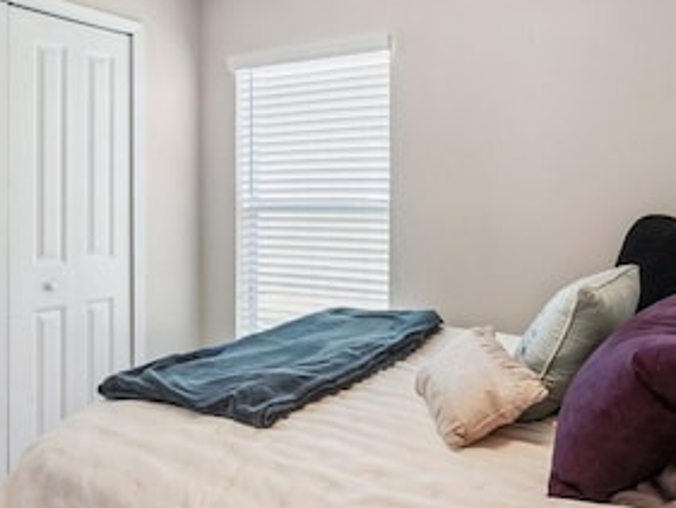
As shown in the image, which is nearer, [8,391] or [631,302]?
[631,302]

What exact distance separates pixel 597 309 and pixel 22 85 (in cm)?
248

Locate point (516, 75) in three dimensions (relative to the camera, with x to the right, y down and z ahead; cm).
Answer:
(79, -79, 264)

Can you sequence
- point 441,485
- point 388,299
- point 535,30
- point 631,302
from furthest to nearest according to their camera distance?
1. point 388,299
2. point 535,30
3. point 631,302
4. point 441,485

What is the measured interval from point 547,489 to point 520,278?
152cm

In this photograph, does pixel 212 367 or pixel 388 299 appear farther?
pixel 388 299

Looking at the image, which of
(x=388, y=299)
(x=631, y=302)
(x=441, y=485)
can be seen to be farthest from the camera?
(x=388, y=299)

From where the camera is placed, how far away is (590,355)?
63.4 inches

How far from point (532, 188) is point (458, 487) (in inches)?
65.0

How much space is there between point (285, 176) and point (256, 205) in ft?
0.85

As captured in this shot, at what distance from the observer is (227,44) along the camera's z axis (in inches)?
136

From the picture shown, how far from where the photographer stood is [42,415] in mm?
2915

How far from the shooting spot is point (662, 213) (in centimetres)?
238

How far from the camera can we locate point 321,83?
3196 millimetres

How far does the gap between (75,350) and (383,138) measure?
179 cm

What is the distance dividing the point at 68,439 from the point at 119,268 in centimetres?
171

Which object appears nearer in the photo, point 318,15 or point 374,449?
point 374,449

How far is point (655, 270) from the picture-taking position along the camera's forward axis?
2188 mm

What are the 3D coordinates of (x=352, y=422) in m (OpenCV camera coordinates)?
(0.04, 0.43, 1.68)

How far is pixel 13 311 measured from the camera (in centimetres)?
276

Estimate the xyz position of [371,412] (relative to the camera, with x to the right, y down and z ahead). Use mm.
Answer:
(96, 425, 1759)

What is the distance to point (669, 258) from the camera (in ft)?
7.14

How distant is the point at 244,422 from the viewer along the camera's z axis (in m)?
1.64
